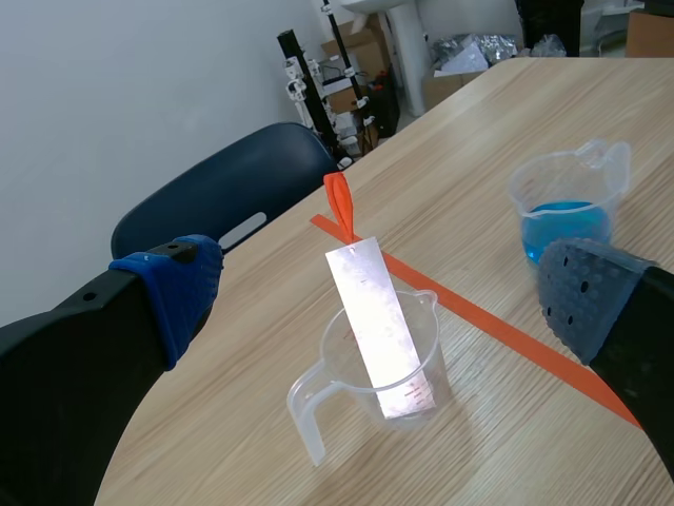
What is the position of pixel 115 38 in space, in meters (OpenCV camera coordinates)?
(-0.642, -0.633, 1.167)

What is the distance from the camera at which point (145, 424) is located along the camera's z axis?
0.444 metres

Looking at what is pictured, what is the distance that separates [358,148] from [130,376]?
2240 mm

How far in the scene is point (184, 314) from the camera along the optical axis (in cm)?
10.4

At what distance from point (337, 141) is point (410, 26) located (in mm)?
725

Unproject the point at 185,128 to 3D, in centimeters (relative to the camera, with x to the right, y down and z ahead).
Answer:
(-51.8, -44.4, 138.0)

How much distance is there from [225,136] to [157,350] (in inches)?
62.25

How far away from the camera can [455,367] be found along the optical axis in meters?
0.365

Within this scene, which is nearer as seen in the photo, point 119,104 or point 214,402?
point 214,402

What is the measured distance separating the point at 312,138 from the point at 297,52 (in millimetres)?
1248

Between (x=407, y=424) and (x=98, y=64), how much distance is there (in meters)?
1.256

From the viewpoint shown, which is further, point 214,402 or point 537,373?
point 214,402

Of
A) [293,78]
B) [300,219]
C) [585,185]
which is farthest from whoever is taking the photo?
[293,78]

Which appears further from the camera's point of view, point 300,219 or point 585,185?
point 300,219

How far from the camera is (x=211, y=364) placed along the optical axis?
0.477 metres

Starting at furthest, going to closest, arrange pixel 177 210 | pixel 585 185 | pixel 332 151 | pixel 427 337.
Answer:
1. pixel 332 151
2. pixel 177 210
3. pixel 585 185
4. pixel 427 337

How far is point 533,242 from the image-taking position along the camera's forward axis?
392mm

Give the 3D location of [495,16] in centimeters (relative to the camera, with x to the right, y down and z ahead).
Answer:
(83.8, -132.2, 221.9)

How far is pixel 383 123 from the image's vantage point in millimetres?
2391

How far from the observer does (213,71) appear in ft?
4.931

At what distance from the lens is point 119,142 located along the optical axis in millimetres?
1169

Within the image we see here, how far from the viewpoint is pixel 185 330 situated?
0.343 ft

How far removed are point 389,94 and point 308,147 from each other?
182.8 centimetres
